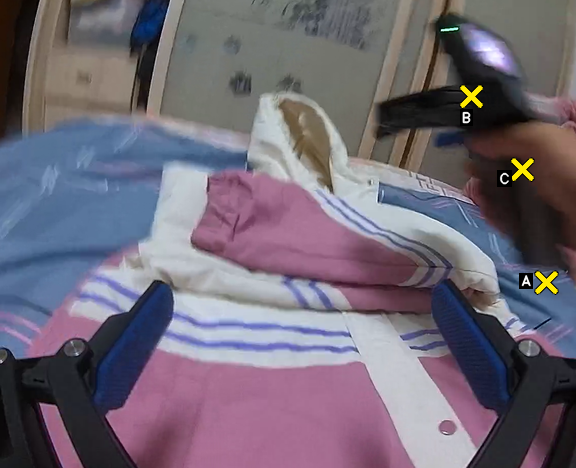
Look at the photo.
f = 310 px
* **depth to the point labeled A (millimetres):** 501
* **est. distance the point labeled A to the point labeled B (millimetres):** 584
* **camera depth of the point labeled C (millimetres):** 163
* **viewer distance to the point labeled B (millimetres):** 167
